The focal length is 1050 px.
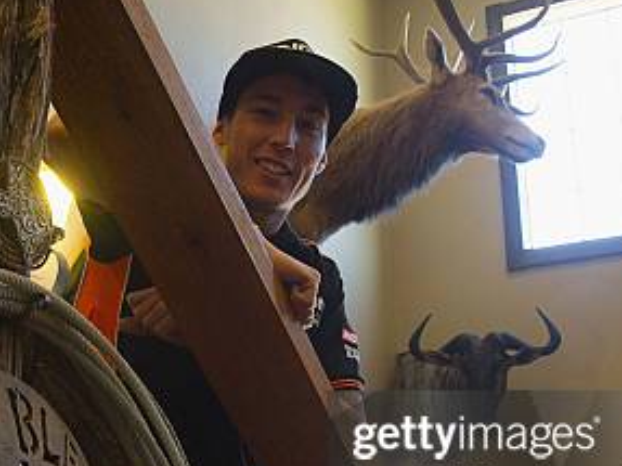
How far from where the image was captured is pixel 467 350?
4.76 metres

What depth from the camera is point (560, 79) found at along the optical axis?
19.0 feet

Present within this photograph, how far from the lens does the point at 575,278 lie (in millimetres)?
5166

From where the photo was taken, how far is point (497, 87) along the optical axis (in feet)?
14.0

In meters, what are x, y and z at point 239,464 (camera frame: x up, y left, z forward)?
(-0.29, 0.09, 1.28)

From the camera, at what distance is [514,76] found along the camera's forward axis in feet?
14.5

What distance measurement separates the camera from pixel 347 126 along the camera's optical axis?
12.9 ft

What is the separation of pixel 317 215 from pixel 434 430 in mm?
1178

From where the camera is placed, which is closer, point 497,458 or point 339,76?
point 339,76

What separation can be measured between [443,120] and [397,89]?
202cm

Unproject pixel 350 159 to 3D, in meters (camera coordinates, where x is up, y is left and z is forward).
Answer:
(0.26, -0.13, 3.78)

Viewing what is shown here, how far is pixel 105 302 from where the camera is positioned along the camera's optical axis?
1.15 meters

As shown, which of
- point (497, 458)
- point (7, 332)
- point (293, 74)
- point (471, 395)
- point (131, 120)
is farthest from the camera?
point (471, 395)

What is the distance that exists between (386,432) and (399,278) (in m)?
4.20

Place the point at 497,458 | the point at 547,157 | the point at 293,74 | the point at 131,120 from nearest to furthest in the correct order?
the point at 131,120, the point at 293,74, the point at 497,458, the point at 547,157

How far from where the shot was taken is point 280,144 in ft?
5.05

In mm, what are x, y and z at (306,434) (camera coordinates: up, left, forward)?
(-208, 4, 1075)

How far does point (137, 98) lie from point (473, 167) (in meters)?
4.83

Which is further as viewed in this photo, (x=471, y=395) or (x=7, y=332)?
(x=471, y=395)

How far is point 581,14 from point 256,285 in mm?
5232

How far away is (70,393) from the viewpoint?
0.87 meters

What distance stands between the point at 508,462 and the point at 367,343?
1.07 m

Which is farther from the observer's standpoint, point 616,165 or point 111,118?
point 616,165
